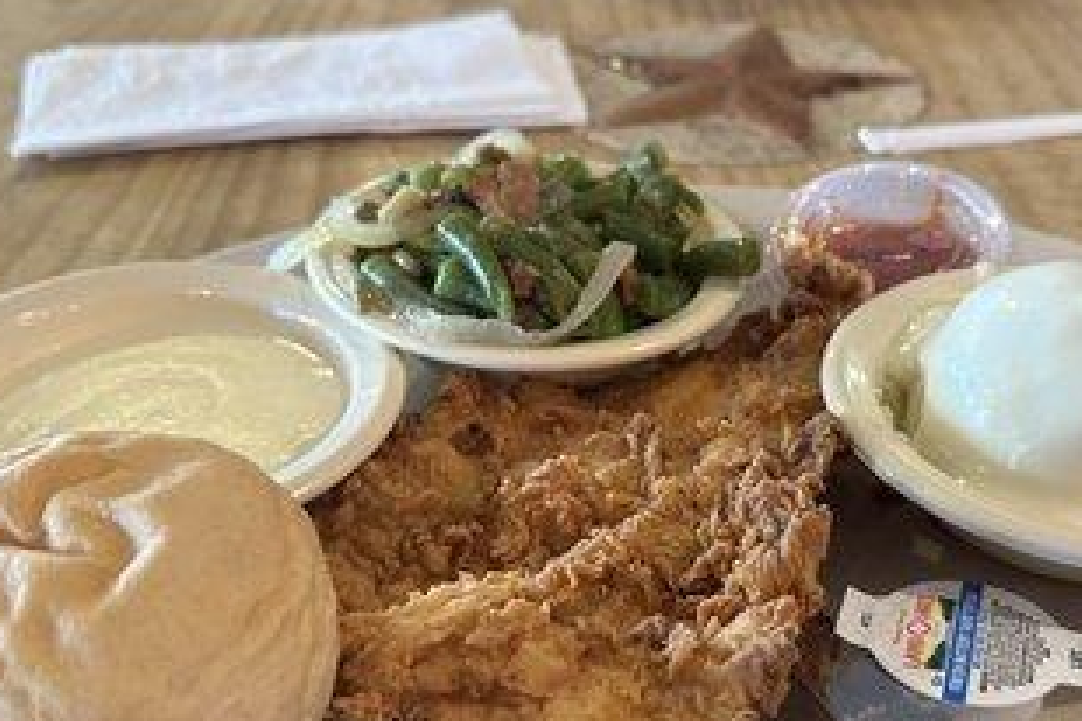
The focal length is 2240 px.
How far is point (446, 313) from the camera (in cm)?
50.3
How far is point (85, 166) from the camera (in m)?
0.663
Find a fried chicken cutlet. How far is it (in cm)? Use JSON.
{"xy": [576, 596], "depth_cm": 41.2}
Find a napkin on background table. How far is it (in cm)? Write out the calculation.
Location: (295, 89)
Endpoints: (22, 103), (569, 68)
Size in pixels = √((569 − 22)² + (103 − 68)²) = 548 px
Actual size ≈ 17.0 cm
Distance from the camera = focal length × actual size ÷ size in pixels = 2240 × 17.0 ÷ 548 = 69.5 cm
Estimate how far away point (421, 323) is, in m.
0.502
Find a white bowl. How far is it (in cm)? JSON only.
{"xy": [92, 327], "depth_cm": 51.2}
